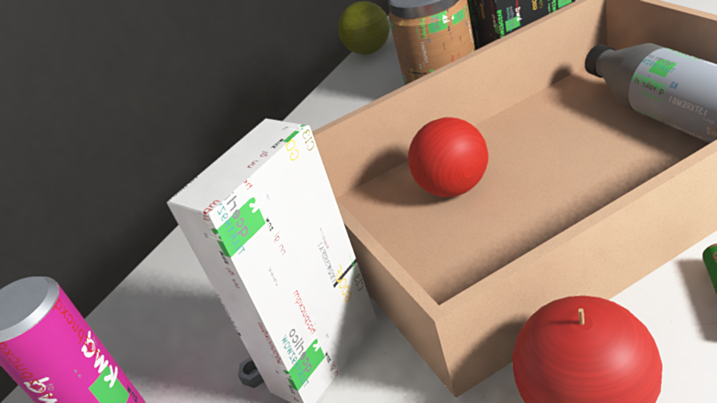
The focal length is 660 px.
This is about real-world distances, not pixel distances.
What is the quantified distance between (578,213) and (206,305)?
1.040 feet

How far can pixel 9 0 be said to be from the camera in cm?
82.6

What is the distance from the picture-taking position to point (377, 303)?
506mm

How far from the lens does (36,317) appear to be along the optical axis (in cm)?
38.5

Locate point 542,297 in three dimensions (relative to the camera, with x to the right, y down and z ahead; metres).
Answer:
(0.117, 0.061, 0.418)

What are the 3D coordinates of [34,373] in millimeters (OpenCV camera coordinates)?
(-196, 104, 397)

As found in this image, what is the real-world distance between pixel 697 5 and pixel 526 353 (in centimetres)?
57.2

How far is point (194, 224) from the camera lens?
0.36 meters

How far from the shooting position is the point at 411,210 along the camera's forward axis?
582 mm

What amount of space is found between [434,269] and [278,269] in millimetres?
166

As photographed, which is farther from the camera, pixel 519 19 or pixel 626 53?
pixel 519 19

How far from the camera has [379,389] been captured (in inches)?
17.54

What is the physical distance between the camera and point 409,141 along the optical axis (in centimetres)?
63.6

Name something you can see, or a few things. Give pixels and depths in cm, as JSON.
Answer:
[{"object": "nut", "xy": [245, 373], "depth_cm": 48.0}, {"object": "box", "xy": [279, 257], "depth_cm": 39.2}, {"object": "ball", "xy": [363, 27], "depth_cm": 82.0}, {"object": "bottle", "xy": [661, 85], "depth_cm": 55.2}]

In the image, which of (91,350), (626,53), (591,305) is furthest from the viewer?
(626,53)

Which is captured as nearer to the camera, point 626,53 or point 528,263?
point 528,263

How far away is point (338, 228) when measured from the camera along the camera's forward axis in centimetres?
43.2

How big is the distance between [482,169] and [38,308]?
34.9 cm
